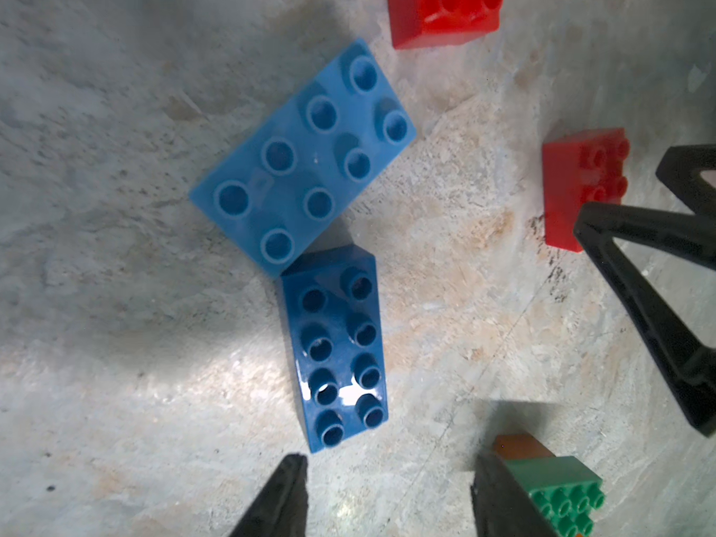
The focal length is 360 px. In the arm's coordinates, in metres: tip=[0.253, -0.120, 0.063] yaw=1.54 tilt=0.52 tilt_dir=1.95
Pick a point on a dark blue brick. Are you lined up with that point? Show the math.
Dark blue brick: pixel (336, 346)
Spot straight below the gripper: (343, 393)
Gap right in the image ≈ -0.002 m
Gap up in the image ≈ 0.017 m
Image right, in the arm's axes = (cos(yaw), sin(yaw)) = (cos(1.54), sin(1.54)) = (0.031, 1.000)
Image up, in the arm's axes = (-sin(yaw), cos(yaw)) = (-1.000, 0.031)
Move = gap right × image right + gap up × image up = -0.002 × (0.031, 1.000) + 0.017 × (-1.000, 0.031) = (-0.017, -0.001) m
Target = tip + move = (0.253, -0.120) + (-0.017, -0.001) = (0.236, -0.121) m
Distance to move = √((-0.017)² + (-0.001)²) = 0.017 m
Lined up (within 0.02 m)? 0.017 < 0.02, so yes
